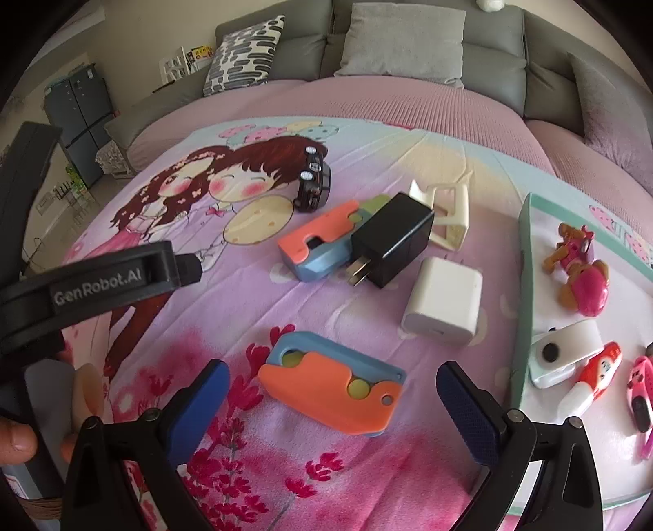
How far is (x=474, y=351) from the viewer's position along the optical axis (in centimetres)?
13.1

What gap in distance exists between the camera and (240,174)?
0.844ft

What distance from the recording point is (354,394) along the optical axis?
11.2cm

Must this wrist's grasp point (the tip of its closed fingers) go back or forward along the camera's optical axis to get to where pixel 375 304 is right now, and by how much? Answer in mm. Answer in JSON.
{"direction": "forward", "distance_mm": 29}

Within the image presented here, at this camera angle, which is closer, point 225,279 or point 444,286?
point 444,286

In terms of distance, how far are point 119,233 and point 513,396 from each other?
43.0 centimetres

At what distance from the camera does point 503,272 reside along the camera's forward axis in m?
0.16

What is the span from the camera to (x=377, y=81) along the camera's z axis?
50.2cm

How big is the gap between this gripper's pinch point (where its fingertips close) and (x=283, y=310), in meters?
0.05

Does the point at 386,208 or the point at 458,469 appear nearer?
the point at 458,469

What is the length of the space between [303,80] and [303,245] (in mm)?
1044

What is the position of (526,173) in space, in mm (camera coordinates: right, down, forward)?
(249, -146, 223)

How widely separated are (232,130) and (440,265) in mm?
421

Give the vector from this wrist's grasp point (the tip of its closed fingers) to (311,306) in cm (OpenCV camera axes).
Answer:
(-1.4, -2.5, 3.1)

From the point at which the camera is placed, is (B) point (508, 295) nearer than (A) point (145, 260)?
No

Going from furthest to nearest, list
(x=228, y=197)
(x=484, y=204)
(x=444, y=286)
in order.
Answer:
(x=228, y=197) > (x=484, y=204) > (x=444, y=286)

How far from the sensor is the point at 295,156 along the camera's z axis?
0.866ft

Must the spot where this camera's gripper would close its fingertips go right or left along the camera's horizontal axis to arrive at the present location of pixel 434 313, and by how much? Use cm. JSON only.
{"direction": "right", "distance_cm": 5.3}

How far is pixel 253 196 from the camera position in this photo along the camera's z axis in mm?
233

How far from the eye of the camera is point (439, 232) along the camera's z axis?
0.570 ft

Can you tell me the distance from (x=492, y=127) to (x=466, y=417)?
1.667ft

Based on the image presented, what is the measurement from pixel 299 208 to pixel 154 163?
0.39 m

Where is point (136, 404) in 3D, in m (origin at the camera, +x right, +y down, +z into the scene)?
(-0.140, 0.084, 0.126)

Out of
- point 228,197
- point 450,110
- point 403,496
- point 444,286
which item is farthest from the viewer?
point 450,110

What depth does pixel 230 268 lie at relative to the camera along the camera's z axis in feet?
0.61

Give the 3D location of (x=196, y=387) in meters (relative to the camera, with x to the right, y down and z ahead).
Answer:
(-0.052, 0.038, 0.081)

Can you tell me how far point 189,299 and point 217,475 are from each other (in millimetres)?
129
